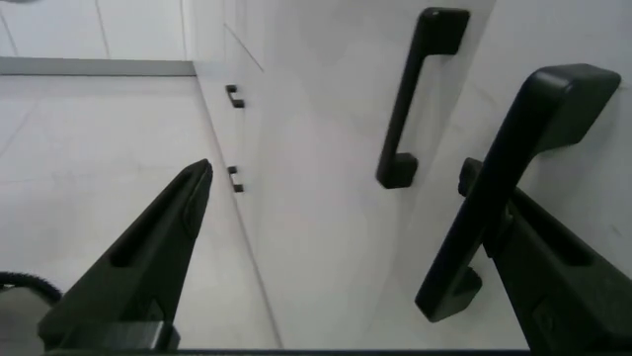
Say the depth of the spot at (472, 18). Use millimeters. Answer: 131 millimeters.
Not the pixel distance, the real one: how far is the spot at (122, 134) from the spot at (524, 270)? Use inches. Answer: 58.0 inches.
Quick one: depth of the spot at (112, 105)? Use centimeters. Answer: 148.7 centimeters.
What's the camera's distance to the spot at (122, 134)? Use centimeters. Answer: 129.5 centimeters.
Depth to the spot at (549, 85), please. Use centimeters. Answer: 7.9 centimeters.
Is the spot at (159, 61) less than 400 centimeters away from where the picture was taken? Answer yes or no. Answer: Yes.
